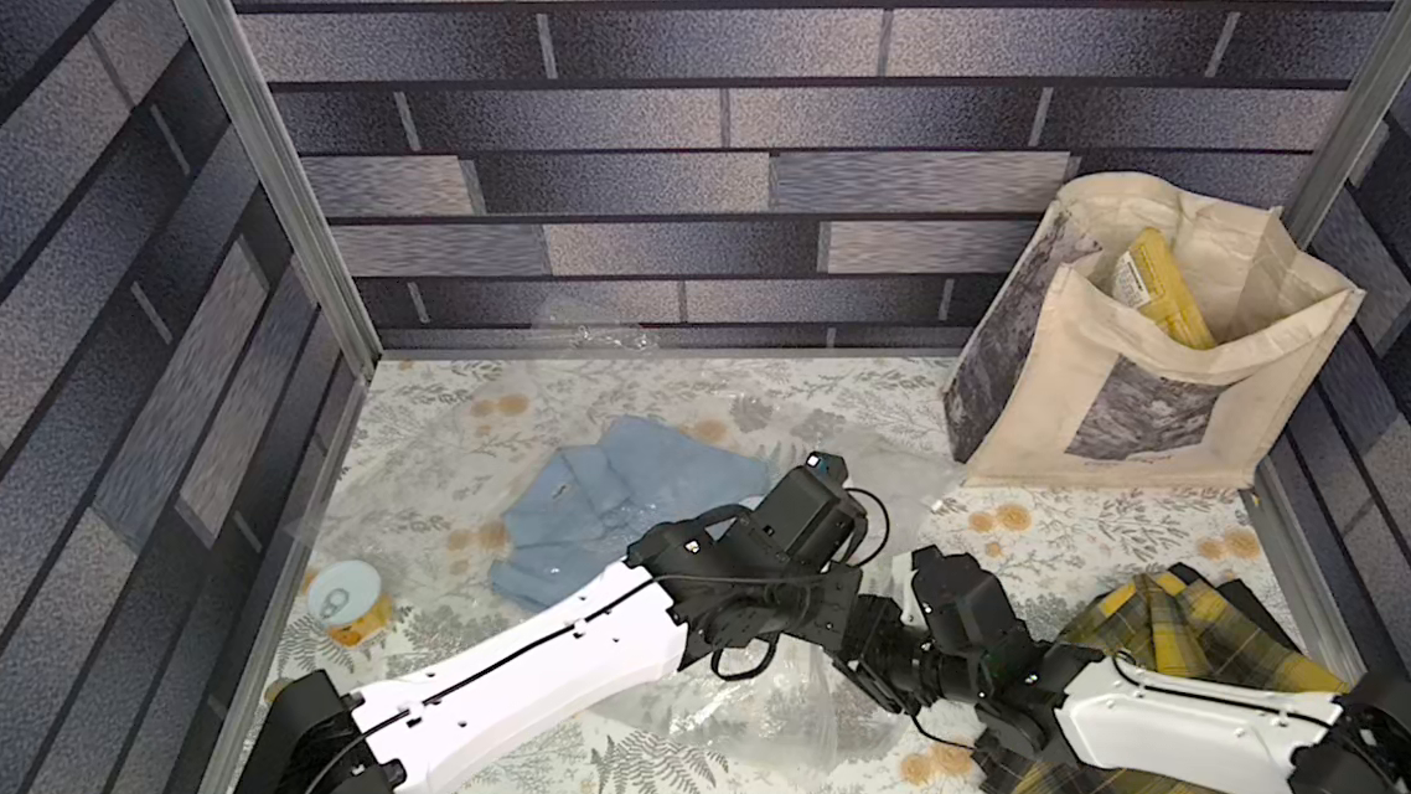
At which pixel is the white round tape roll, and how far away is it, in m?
(342, 593), 0.934 m
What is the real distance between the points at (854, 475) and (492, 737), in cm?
69.4
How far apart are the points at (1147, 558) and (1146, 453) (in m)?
0.12
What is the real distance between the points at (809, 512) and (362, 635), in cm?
59.3
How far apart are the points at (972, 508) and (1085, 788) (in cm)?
34.7
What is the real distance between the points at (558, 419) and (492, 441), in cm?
8.6
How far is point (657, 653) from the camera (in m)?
0.53
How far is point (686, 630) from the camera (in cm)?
53.0
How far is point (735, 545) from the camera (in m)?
0.61
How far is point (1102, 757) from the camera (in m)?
0.62
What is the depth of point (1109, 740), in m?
0.60
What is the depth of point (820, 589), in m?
0.70
